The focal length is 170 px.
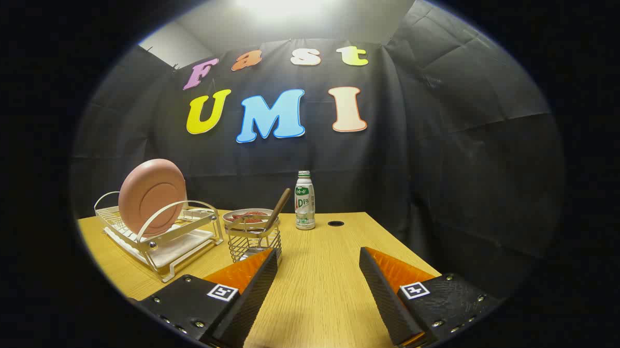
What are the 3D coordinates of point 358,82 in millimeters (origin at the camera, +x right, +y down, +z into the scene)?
(252, -581, 782)

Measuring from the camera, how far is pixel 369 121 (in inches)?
29.57

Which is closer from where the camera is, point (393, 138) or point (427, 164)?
point (427, 164)

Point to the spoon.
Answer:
(279, 206)

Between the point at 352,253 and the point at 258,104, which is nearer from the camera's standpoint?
the point at 352,253

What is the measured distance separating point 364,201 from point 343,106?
1.770 ft

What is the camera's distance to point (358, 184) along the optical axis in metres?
0.729

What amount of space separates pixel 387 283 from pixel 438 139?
70.2 centimetres

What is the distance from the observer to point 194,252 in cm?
25.7

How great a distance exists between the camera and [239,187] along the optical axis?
0.760 metres

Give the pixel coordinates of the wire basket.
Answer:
[254, 244]

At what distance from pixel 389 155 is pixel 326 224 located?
1.550 feet

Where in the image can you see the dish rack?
(162, 239)

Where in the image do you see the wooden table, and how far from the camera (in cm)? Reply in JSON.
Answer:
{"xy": [320, 296], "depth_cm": 18.0}

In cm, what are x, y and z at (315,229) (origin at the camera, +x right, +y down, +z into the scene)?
(1.4, 19.6, 49.3)

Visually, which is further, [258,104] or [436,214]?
[258,104]

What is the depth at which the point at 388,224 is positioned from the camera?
27.60 inches

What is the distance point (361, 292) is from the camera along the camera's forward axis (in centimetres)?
17.9

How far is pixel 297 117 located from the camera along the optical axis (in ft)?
2.561

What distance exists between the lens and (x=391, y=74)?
0.728 meters

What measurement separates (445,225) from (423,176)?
26.6cm

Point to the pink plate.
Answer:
(150, 195)
